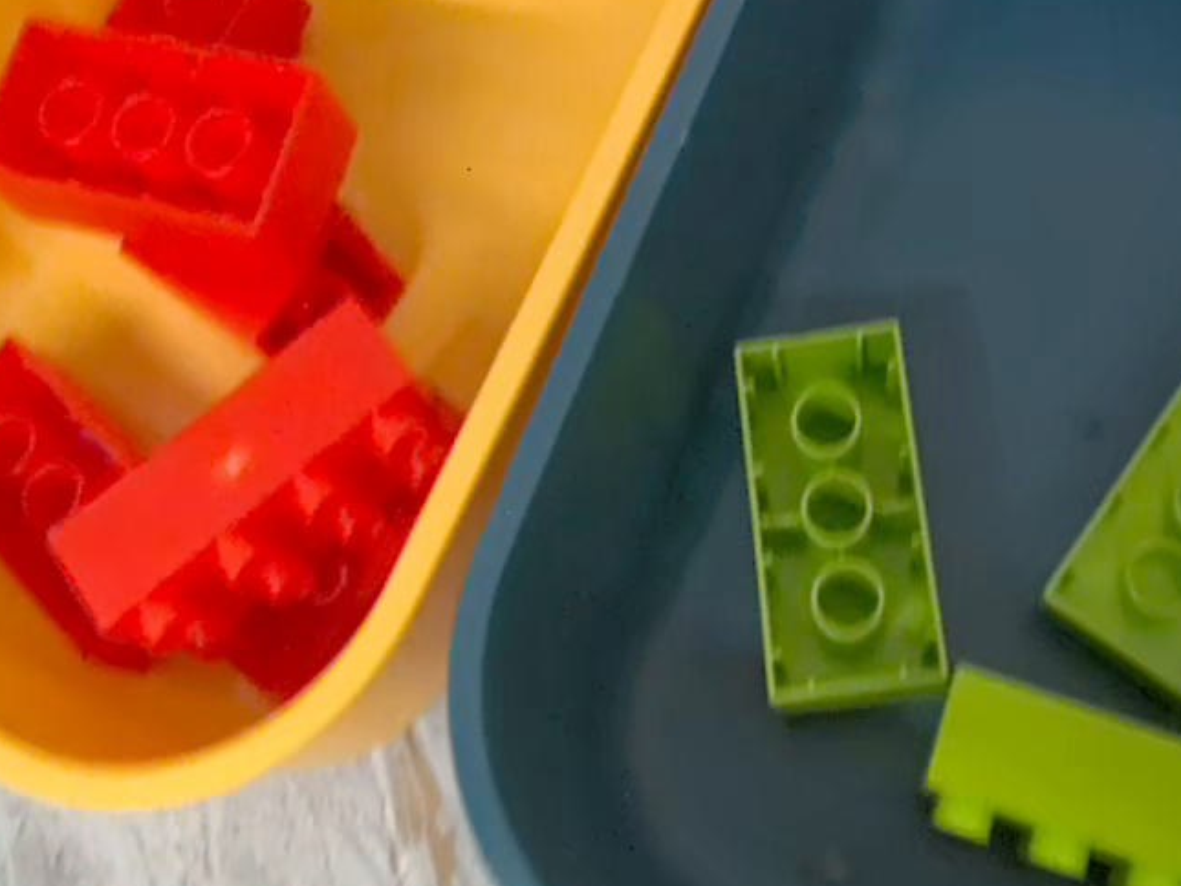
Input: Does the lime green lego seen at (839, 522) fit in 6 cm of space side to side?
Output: yes
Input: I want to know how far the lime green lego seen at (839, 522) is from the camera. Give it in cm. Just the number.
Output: 23.3
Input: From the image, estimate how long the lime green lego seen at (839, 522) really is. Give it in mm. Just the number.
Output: 66
